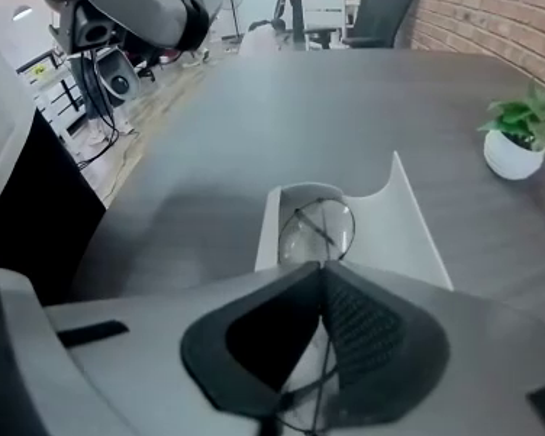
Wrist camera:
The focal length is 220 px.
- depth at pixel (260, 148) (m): 0.23
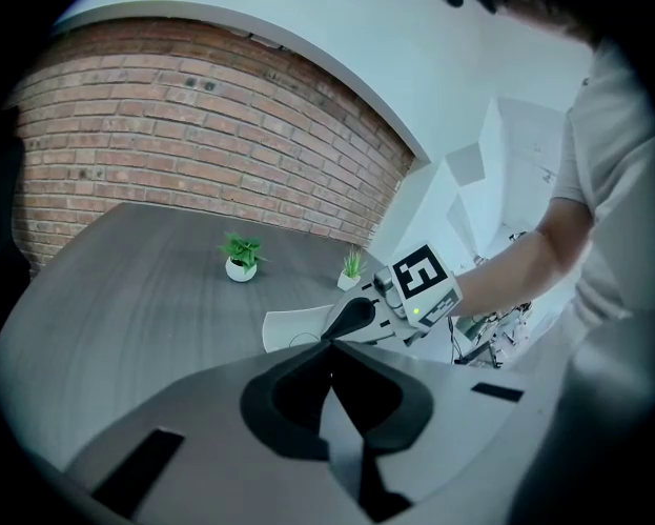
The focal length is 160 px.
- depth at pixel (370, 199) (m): 0.86
